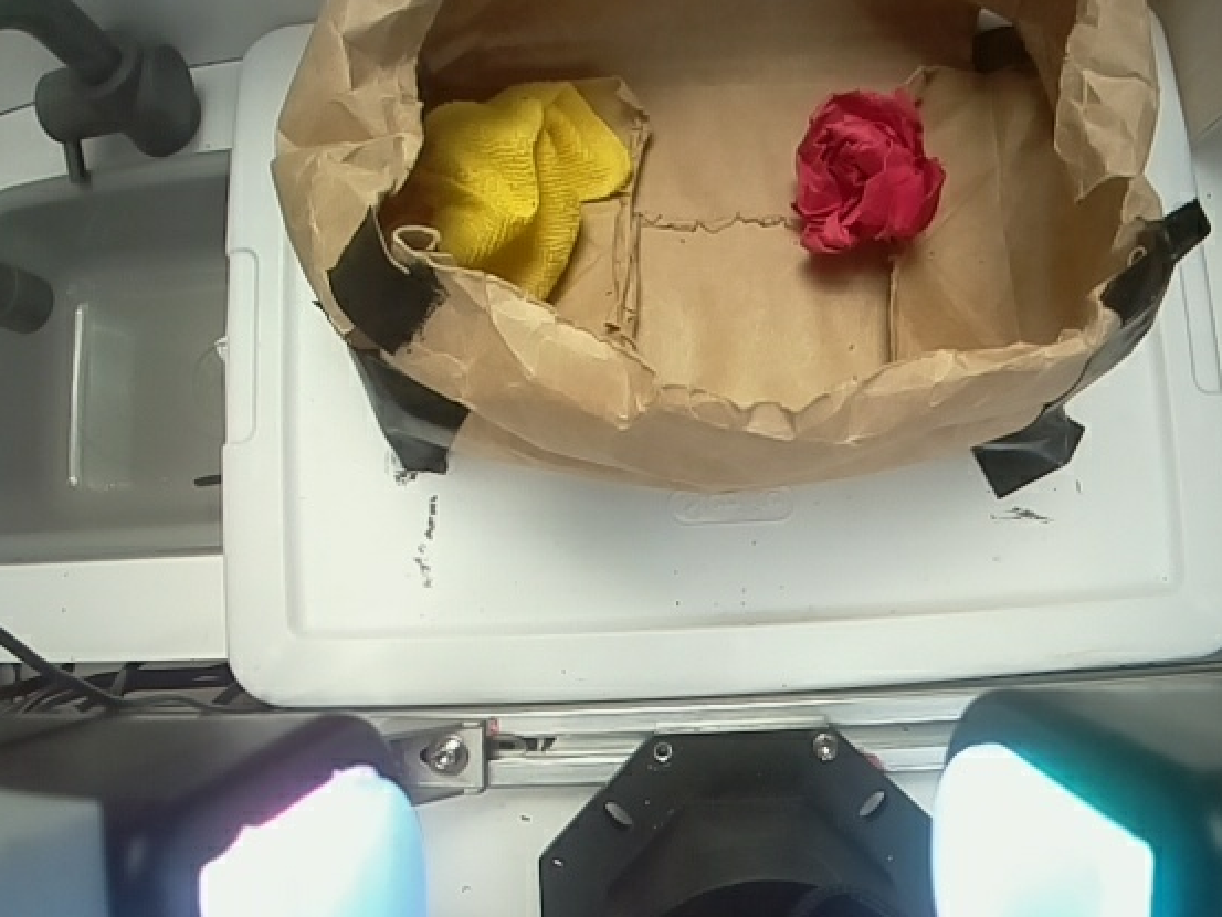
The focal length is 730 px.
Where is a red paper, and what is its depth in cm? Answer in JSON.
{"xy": [867, 175], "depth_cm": 25.7}
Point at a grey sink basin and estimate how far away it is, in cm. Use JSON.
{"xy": [89, 385], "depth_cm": 32.5}
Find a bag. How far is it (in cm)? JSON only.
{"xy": [708, 403], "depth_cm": 16.4}
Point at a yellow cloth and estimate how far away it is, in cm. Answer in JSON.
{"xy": [515, 180], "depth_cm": 25.5}
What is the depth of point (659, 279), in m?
0.297
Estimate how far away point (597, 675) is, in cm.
28.6
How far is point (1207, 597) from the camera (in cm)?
28.2
